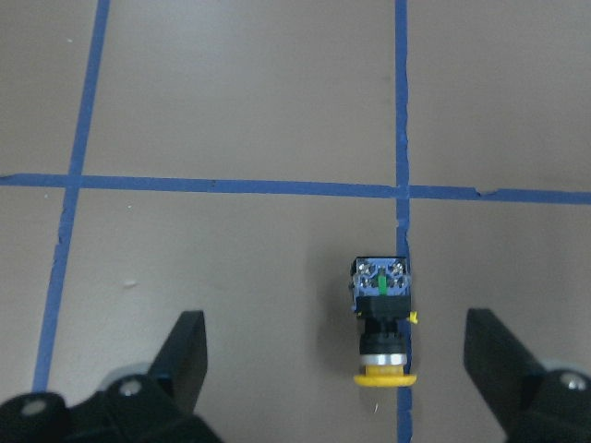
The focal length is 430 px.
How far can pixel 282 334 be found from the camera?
0.291 meters

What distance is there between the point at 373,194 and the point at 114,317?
0.198m

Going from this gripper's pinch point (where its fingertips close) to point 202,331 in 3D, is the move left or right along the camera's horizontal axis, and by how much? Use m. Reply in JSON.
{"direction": "left", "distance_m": 0.044}

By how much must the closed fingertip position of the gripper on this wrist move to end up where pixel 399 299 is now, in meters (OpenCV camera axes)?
(0.049, 0.011, 0.110)

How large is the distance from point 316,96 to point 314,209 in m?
0.089

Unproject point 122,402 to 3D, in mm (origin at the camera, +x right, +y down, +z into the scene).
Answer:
(-39, 40, 94)

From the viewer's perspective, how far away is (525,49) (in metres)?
0.343

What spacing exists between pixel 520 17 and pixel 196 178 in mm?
289

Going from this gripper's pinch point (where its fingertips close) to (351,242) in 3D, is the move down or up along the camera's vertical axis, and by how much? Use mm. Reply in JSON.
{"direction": "up", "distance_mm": 23}

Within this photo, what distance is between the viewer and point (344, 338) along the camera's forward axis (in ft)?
0.958

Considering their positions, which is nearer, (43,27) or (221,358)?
(221,358)

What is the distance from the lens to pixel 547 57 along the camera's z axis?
0.341m

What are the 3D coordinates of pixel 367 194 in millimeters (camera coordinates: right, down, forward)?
(47, -19, 314)

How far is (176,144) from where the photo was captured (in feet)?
1.046

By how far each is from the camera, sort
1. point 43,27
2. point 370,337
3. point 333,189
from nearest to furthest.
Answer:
point 370,337 < point 333,189 < point 43,27

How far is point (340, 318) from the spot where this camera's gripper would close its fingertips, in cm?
13.9

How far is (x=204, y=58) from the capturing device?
33.4 cm

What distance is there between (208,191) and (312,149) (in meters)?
0.082

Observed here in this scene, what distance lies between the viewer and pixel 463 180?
0.318 metres

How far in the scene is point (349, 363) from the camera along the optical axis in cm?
28.8

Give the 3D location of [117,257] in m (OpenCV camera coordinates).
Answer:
(-0.129, 0.026, 0.300)

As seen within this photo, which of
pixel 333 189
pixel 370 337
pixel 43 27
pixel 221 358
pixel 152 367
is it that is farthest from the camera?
pixel 43 27

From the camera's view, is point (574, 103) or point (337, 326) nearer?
point (337, 326)

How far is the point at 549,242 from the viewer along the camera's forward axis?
309 mm

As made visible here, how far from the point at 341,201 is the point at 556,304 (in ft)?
0.543

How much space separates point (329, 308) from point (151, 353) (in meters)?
0.122
